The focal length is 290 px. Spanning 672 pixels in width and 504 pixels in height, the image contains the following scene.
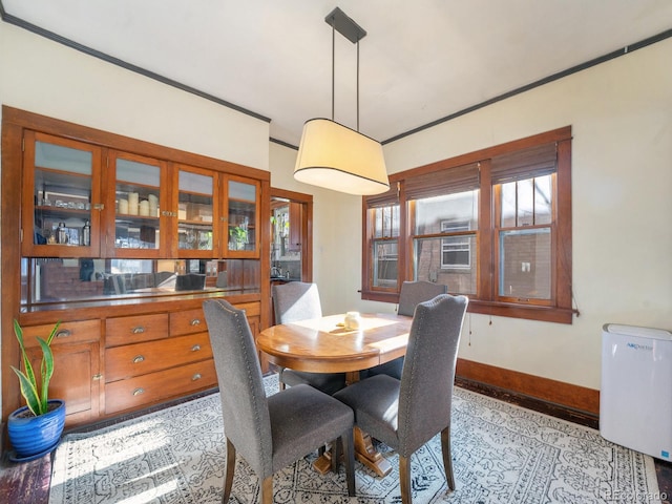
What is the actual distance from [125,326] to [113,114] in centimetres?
173

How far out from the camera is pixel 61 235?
215cm

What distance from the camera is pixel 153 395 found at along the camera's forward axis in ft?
8.06

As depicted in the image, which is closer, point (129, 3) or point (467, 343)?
point (129, 3)

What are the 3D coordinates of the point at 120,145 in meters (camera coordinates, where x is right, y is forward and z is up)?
(-1.75, 2.34, 0.86)

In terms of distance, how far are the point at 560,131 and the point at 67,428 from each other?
459cm

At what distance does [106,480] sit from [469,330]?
3181 millimetres

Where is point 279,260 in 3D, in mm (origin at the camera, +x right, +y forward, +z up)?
(-1106, 5688, -176)

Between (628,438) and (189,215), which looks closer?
(628,438)

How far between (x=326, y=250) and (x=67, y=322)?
3018 millimetres

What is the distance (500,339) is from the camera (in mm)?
2904

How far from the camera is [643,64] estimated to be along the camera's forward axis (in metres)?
2.19

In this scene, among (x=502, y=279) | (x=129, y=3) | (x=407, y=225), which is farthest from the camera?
(x=407, y=225)

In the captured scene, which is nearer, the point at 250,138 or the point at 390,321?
the point at 390,321

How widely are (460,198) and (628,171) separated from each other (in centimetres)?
136

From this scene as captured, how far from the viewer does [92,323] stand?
2186mm

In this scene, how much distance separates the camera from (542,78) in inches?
103

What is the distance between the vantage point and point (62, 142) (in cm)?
213

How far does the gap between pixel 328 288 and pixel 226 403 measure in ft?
10.0

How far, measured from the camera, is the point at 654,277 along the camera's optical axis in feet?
6.97

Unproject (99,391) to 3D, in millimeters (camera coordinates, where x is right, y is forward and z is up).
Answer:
(-1805, 2201, -1060)

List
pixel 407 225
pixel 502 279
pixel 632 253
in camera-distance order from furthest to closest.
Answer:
pixel 407 225 → pixel 502 279 → pixel 632 253

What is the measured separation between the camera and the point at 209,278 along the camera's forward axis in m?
3.13
